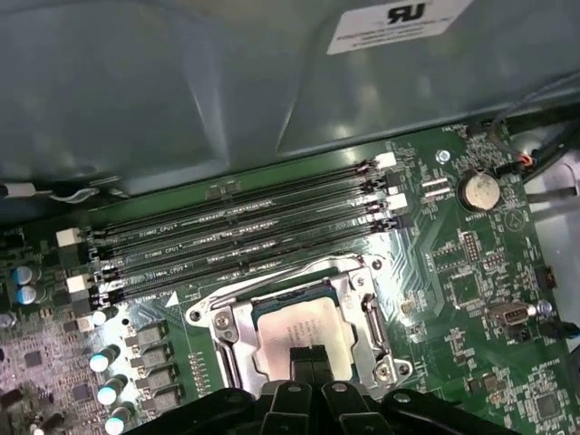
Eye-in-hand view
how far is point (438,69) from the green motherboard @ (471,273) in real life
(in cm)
~12.3 cm
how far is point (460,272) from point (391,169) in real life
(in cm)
~7.0 cm
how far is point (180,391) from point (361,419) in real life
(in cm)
~10.9 cm
